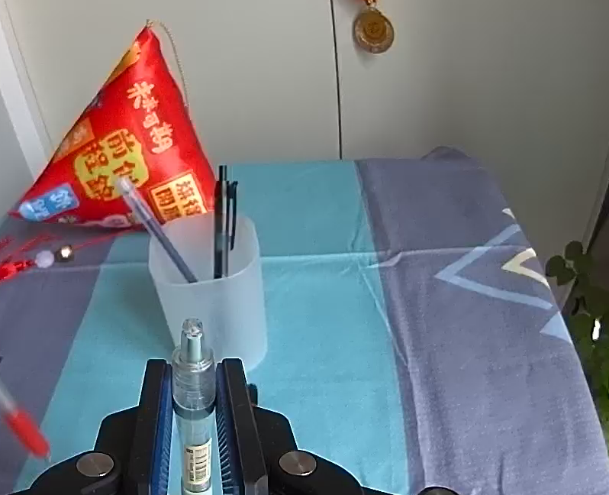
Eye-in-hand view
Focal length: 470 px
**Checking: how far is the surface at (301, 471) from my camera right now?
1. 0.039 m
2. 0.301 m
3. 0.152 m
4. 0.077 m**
4.

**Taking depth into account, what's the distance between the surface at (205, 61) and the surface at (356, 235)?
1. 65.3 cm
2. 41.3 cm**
2.

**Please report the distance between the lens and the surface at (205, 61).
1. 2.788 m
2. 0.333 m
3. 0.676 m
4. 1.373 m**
3.

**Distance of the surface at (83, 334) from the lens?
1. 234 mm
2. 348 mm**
2.

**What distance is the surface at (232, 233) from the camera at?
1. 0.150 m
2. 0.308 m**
2.

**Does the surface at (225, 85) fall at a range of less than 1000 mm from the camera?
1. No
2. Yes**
2.

